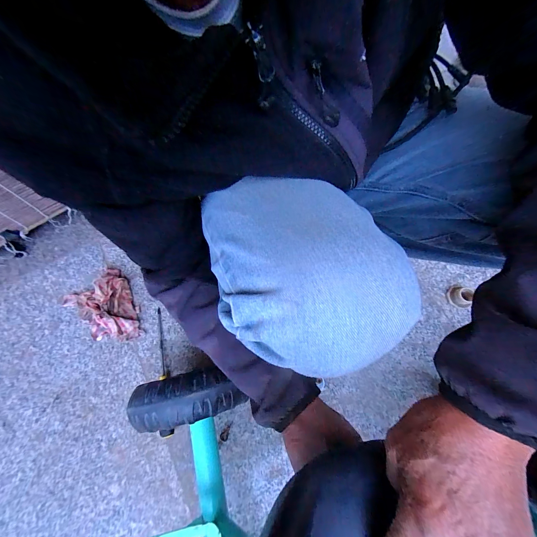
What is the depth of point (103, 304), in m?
0.513
